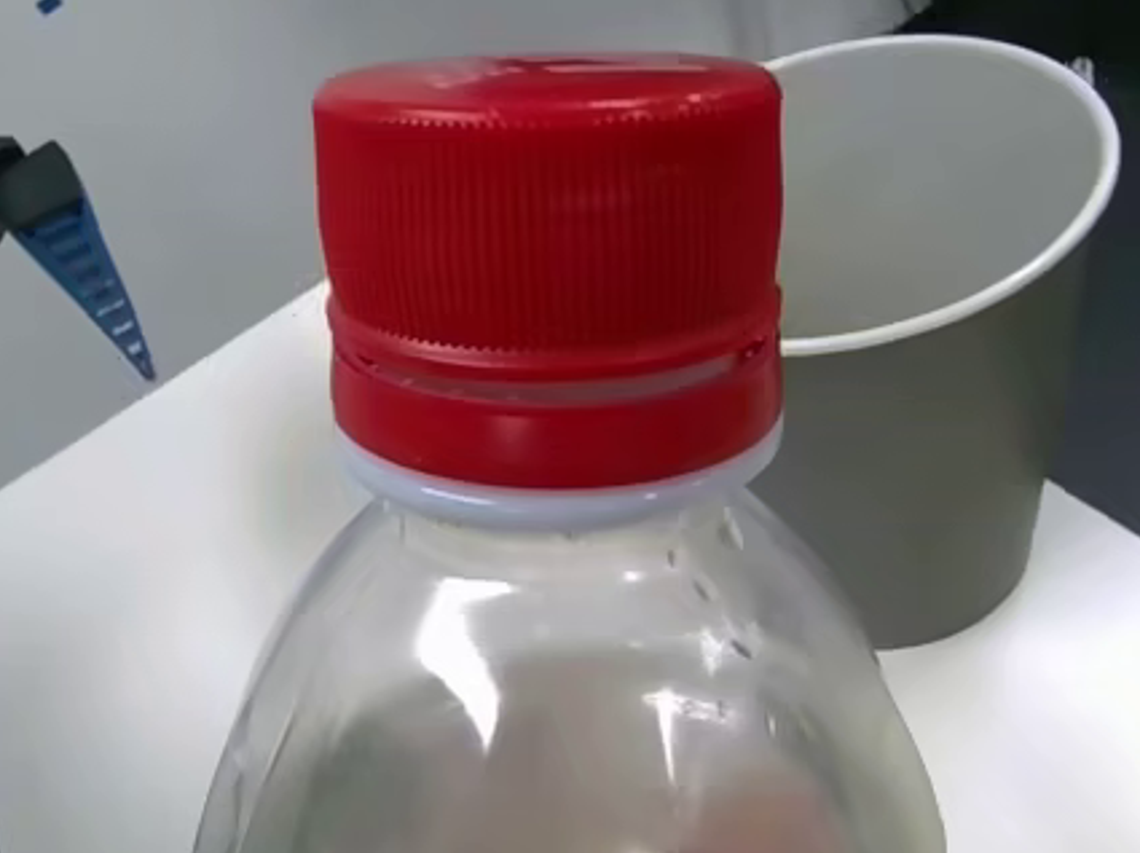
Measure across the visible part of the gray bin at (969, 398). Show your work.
Physical size ≈ 28.0 cm
Edges: (935, 640), (946, 40)
Size in pixels = √((946 − 935)² + (640 − 40)²) = 600 px
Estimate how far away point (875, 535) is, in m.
0.46
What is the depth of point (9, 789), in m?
0.65
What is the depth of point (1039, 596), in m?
0.53
